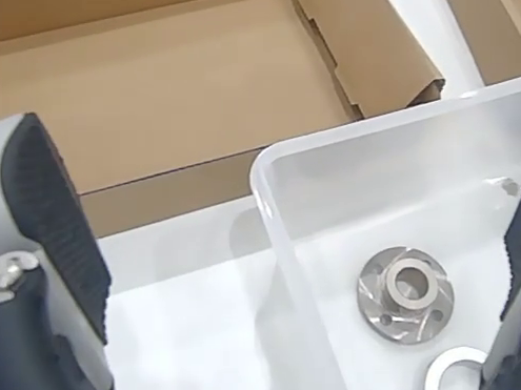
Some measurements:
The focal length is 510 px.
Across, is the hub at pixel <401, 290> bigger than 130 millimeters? No.
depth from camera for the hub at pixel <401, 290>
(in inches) 12 inches from the camera.
